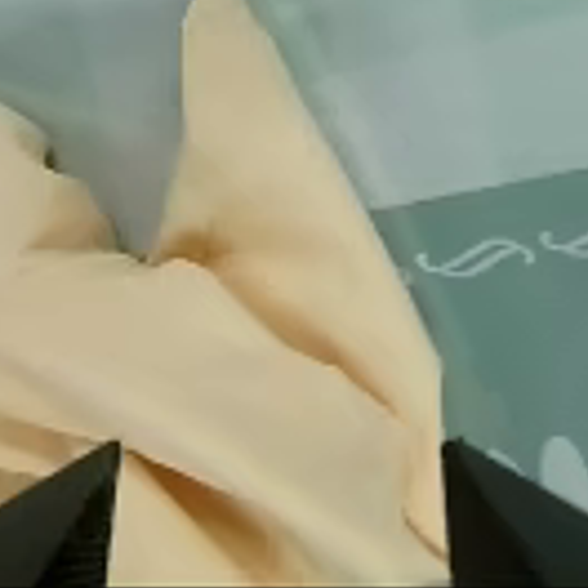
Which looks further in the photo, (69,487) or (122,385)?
(122,385)

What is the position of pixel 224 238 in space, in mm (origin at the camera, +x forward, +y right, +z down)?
(304, -21, -17)

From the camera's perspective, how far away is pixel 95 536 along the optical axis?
0.577ft

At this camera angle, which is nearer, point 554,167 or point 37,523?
point 37,523

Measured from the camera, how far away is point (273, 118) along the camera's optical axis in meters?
0.296

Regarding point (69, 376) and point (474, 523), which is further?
point (69, 376)

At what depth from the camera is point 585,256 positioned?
27.8 centimetres

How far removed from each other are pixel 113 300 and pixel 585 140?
13.9cm

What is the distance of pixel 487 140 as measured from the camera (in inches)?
11.08

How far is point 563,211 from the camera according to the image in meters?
0.278

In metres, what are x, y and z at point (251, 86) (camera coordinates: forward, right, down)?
(0.298, -0.012, -0.061)

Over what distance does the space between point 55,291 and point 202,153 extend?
60 mm

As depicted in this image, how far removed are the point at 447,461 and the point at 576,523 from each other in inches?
1.53

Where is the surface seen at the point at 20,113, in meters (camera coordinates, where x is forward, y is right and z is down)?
(0.334, -0.090, -0.060)

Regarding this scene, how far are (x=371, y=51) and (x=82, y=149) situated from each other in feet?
0.333

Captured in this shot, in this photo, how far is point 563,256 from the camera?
28.0cm

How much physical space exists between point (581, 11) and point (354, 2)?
0.062 m

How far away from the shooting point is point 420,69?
28.4 cm

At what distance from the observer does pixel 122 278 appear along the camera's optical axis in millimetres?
297

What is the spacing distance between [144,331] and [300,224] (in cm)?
5.4

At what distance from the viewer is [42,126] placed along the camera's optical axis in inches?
13.07
